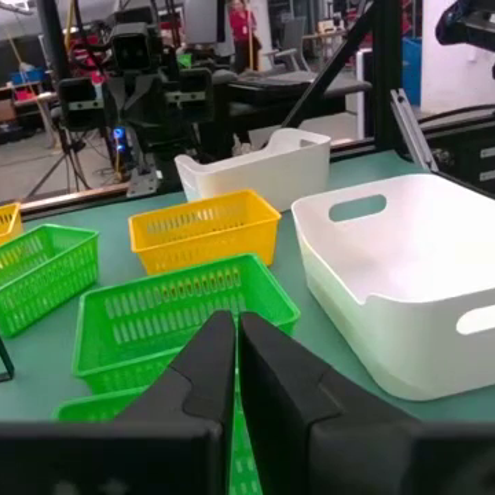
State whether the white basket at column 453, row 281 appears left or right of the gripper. right
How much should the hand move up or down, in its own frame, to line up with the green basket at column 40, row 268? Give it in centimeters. down by 12.2 centimeters
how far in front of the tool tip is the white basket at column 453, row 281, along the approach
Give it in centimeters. ~27.0 centimeters
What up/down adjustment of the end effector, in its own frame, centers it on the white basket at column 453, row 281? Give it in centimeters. down by 10.5 centimeters
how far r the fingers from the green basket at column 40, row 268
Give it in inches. ~15.8 inches
